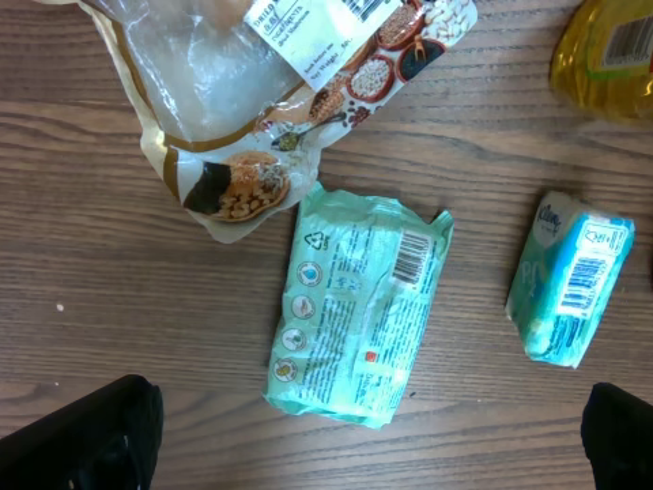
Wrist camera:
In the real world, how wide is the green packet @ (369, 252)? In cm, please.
Around 7.4 centimeters.
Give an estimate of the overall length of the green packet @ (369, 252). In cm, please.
Around 12.4 centimeters.
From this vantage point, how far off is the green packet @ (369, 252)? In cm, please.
Around 21.7 centimeters.
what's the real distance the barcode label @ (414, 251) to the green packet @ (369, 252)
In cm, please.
Around 2.2 centimeters.
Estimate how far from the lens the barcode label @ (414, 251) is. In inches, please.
Around 8.6 inches.
